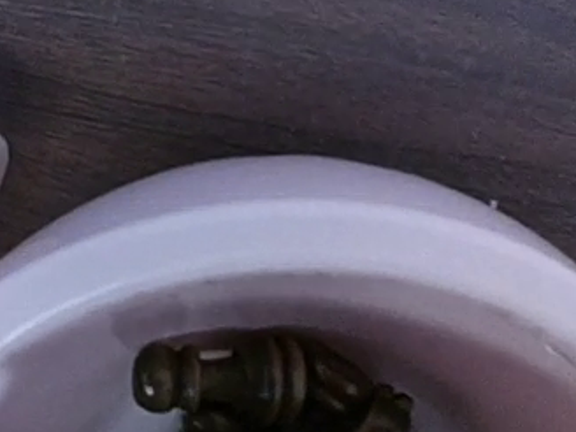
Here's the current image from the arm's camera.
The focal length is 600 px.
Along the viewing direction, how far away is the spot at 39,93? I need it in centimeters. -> 11.9cm
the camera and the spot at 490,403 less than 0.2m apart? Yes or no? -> Yes
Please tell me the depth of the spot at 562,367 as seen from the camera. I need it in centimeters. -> 7.2cm
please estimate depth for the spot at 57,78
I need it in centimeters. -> 11.9cm
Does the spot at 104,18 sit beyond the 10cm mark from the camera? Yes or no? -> Yes
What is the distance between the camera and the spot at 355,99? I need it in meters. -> 0.122m
